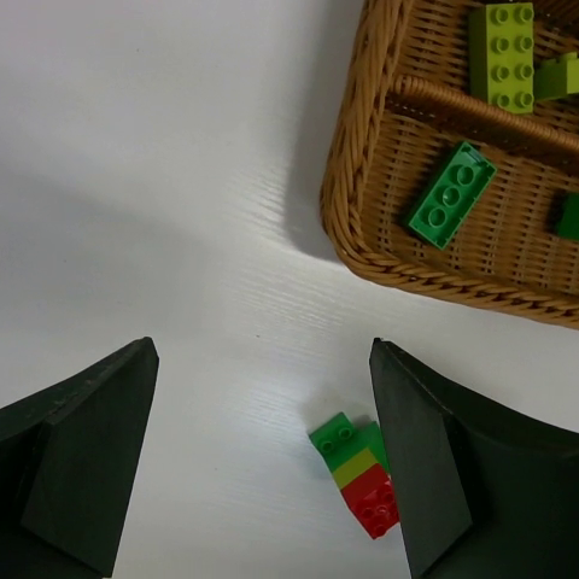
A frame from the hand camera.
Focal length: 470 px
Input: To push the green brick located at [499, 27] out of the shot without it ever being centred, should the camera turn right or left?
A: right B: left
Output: B
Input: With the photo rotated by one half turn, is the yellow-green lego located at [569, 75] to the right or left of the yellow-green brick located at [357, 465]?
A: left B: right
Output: A
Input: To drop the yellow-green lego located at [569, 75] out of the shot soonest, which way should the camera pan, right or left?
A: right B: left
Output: B
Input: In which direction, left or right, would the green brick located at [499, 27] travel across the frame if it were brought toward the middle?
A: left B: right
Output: A
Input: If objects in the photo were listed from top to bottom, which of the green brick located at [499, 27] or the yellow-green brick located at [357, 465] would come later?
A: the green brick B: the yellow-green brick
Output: B
